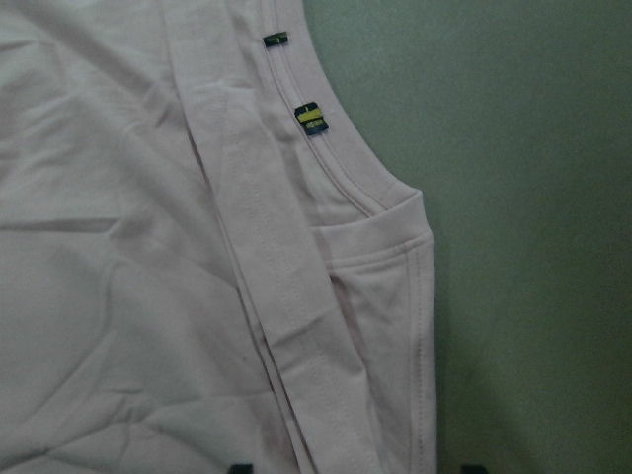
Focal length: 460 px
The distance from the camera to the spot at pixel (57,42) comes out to 24.6 cm.
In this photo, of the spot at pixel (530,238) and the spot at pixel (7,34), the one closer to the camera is the spot at pixel (530,238).
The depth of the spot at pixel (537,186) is 21.0 cm.
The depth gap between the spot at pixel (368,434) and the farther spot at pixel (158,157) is 3.5 cm.
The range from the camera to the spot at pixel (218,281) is 21.1 cm.
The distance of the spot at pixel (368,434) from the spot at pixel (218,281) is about 9.3 cm.
